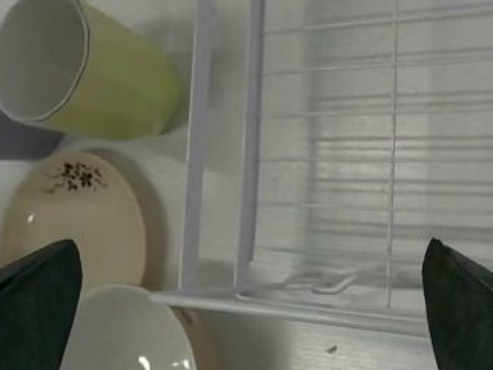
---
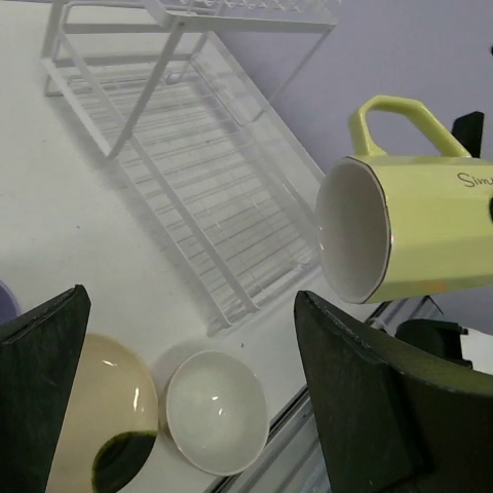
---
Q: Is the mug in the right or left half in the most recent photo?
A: right
